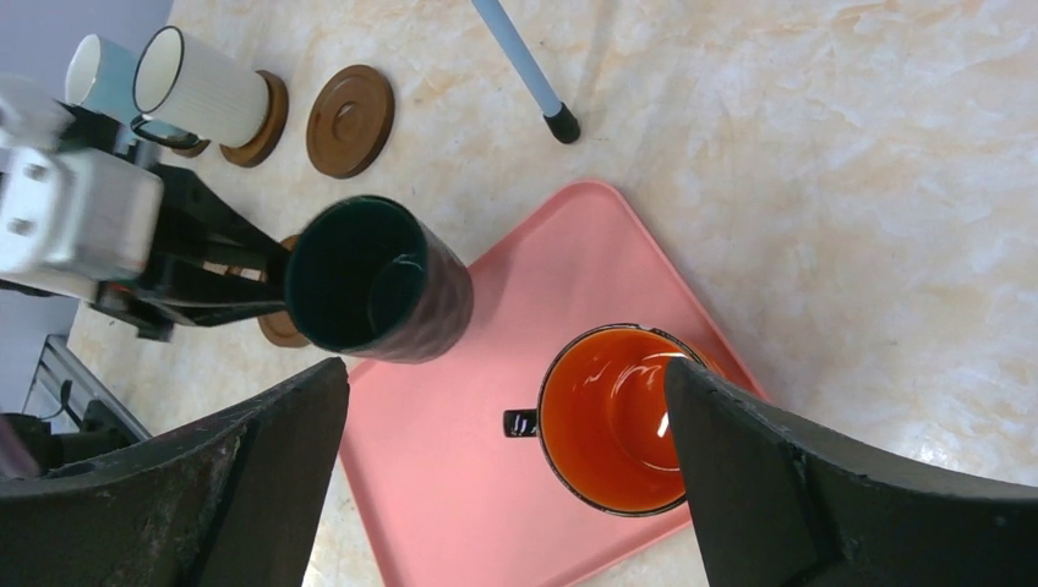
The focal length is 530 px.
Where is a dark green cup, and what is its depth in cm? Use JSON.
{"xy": [376, 278], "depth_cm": 35.2}
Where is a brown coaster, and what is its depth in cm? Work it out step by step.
Location: (355, 104)
Opposite edges: (330, 176), (371, 67)
Size in pixels = √((371 − 330)² + (176 − 67)²) = 116 px
Actual size ≈ 10.8 cm
Depth = focal length × actual size ÷ size in pixels = 530 × 10.8 ÷ 116 = 49.3 cm
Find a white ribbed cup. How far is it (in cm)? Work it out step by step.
Location: (200, 92)
Opposite edges: (182, 128), (220, 53)
Size in pixels = √((220 − 182)² + (128 − 53)²) = 84 px
Actual size ≈ 8.3 cm
Depth = focal length × actual size ÷ size in pixels = 530 × 8.3 ÷ 84 = 52.4 cm
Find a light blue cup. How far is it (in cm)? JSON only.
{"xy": [102, 66], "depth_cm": 54.3}
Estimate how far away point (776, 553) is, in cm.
8.7
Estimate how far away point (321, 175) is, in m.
0.522
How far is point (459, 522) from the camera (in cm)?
38.2
